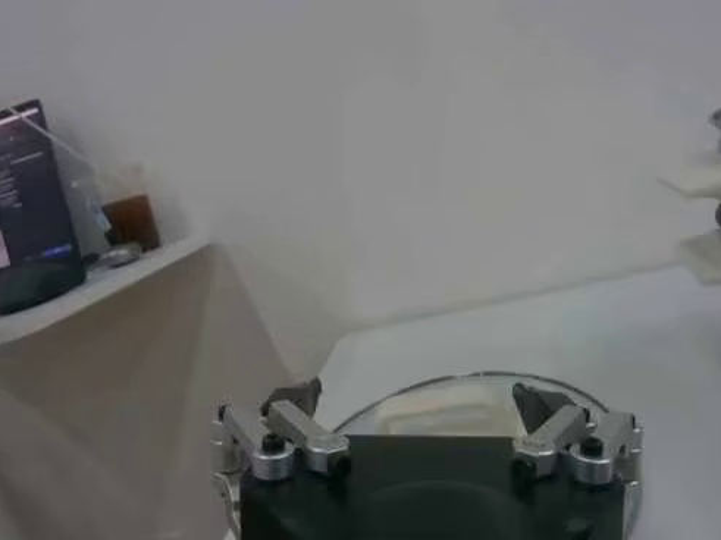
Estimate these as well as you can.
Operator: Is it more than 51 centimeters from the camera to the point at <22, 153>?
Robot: yes
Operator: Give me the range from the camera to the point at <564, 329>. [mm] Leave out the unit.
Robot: 551
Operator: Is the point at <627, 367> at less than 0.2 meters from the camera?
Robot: no
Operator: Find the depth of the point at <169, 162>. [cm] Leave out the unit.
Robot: 76.5
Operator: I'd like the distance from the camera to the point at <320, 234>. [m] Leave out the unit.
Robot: 0.736
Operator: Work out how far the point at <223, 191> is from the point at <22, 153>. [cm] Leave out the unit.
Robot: 31.5
